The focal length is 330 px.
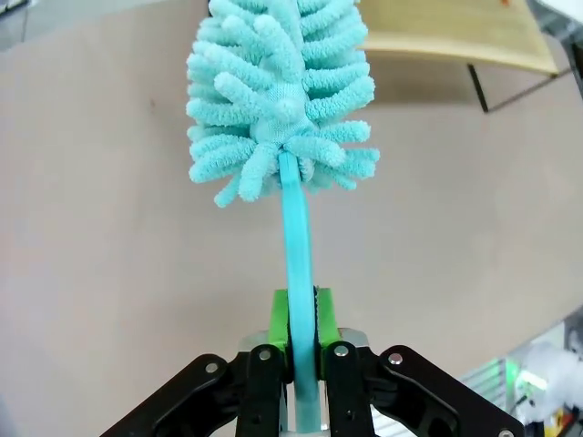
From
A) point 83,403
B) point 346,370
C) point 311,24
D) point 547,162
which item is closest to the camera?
point 346,370

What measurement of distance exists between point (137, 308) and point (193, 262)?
87 mm

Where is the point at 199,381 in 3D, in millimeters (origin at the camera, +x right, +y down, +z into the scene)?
(-30, 46, 91)

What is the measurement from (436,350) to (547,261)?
291 millimetres

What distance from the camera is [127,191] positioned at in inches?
13.69

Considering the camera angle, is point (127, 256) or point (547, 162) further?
point (547, 162)

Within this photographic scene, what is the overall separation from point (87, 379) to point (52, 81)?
1.302ft

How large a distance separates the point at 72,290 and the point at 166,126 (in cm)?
23.0

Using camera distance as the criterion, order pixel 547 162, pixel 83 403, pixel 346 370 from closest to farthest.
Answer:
pixel 346 370 → pixel 83 403 → pixel 547 162

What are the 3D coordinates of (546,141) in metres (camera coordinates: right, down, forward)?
(0.473, -0.175, 0.483)

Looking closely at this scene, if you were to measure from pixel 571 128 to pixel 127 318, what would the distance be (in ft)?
2.887

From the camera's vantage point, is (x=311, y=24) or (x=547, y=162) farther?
(x=547, y=162)

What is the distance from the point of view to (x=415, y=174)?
1.373 feet

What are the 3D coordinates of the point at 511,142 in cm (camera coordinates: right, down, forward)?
(36.0, -15.3, 45.8)

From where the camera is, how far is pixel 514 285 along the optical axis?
454 millimetres

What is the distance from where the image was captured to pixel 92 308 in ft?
1.083

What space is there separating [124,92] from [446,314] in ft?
1.719

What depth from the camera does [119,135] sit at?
348 mm

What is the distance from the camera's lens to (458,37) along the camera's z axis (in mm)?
249

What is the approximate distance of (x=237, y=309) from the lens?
1.202ft

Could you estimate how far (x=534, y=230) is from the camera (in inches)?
18.36

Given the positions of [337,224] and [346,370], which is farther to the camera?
[337,224]

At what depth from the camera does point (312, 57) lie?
0.417 feet
